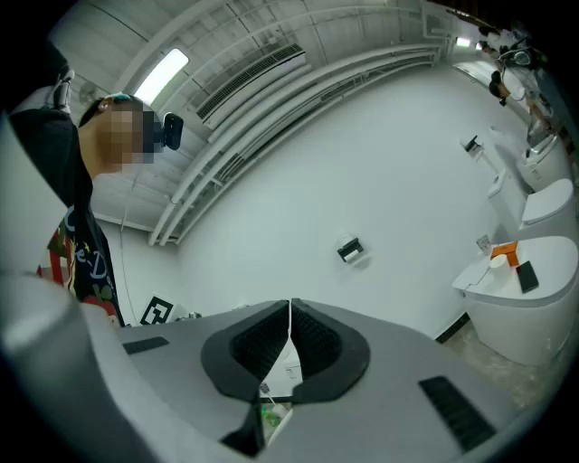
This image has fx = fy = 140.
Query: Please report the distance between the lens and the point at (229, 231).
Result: ~155 cm
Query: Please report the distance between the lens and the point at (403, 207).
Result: ~87 cm
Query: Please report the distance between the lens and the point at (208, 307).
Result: ~145 cm
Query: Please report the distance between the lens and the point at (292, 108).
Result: ~121 cm
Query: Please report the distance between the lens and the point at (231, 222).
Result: ~157 cm
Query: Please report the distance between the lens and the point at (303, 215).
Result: ~121 cm
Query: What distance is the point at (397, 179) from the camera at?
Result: ~92 cm
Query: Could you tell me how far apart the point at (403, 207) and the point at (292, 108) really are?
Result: ~148 cm
